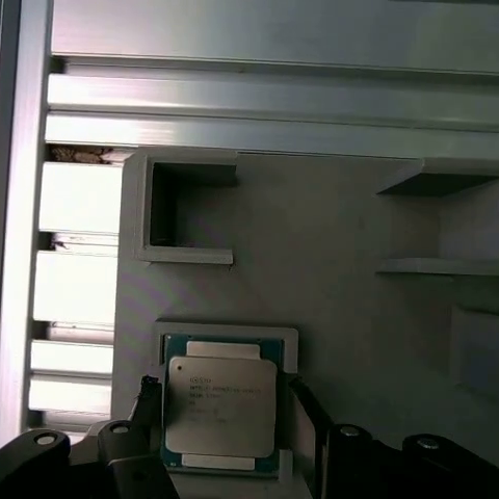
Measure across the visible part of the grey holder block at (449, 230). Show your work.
Real span ≈ 3.8 cm
Opposite edges: (448, 273), (451, 159)
Apparent span = √((451 - 448)² + (273 - 159)²) = 114 px
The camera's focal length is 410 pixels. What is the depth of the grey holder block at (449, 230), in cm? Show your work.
Depth = focal length × real span / apparent span = 410 × 3.8 / 114 = 13.7 cm
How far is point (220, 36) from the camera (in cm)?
18.1
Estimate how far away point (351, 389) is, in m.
0.171
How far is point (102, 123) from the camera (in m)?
0.184
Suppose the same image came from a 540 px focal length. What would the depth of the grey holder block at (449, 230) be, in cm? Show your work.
Depth = focal length × real span / apparent span = 540 × 3.8 / 114 = 18.0 cm
